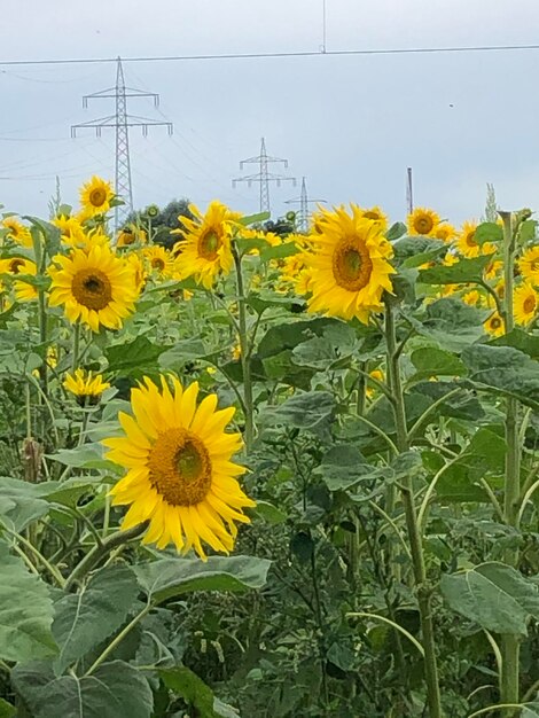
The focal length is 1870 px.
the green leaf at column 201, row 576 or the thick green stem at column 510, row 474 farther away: the thick green stem
